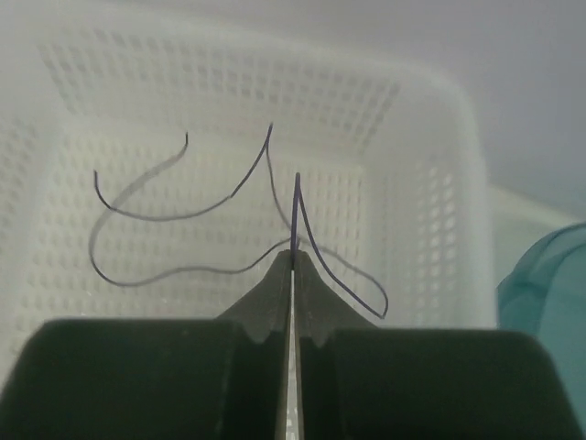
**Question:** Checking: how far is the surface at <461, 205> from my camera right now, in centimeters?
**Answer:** The camera is 24.1 cm from the surface at <461, 205>.

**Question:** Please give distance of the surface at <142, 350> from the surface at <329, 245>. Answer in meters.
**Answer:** It's about 0.286 m.

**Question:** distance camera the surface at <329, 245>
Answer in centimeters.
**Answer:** About 31.5 cm from the camera.

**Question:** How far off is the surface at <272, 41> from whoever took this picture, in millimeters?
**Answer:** Roughly 240 mm from the viewpoint.

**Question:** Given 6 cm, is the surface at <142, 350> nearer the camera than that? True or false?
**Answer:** true

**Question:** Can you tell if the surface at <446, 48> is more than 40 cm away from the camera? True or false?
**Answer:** false

